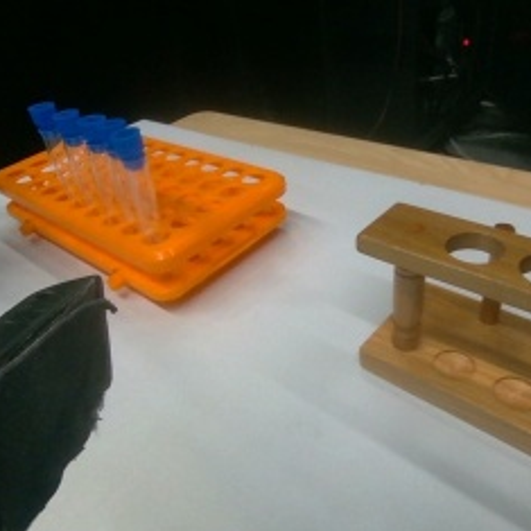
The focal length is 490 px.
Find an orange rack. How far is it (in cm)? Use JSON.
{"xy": [222, 209], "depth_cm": 32.5}
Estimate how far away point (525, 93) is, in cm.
161.5
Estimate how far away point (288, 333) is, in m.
0.29
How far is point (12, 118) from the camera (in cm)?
116.5
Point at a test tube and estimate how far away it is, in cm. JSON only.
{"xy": [125, 141], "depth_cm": 25.9}
